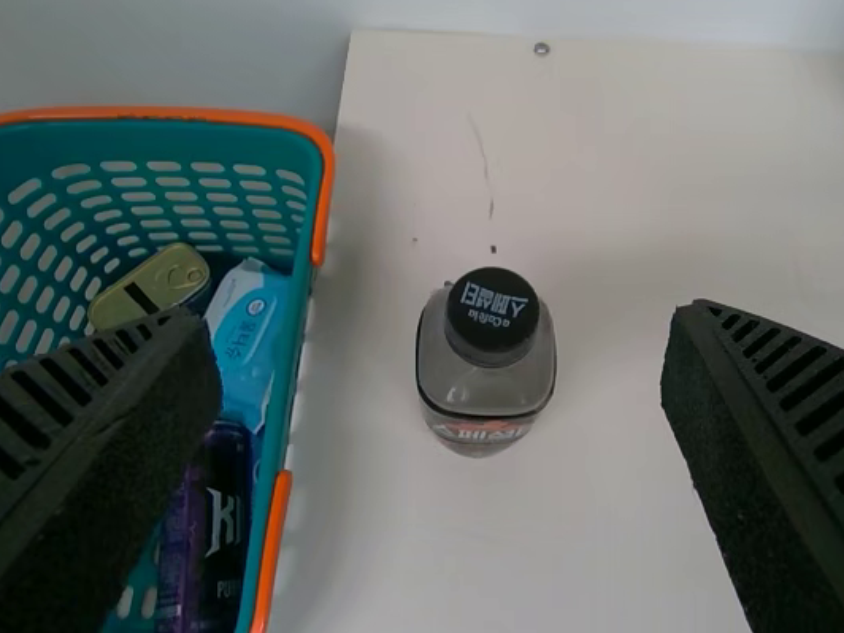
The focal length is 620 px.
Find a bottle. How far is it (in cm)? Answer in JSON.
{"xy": [486, 332], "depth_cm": 24.6}
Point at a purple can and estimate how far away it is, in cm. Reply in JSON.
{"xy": [203, 538], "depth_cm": 43.4}
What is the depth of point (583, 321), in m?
0.43
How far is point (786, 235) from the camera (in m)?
0.47
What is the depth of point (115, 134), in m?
0.46
